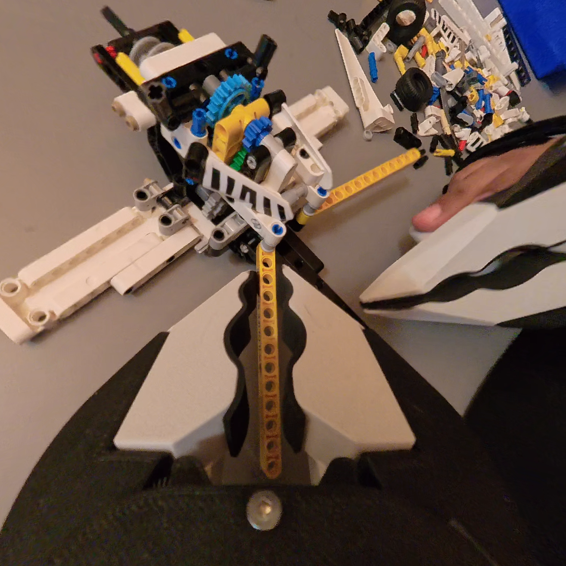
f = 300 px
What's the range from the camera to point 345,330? 4 inches
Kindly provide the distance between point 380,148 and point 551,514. 10 inches
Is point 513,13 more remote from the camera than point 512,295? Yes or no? Yes
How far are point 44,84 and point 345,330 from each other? 7 inches
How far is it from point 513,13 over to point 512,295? 17 inches
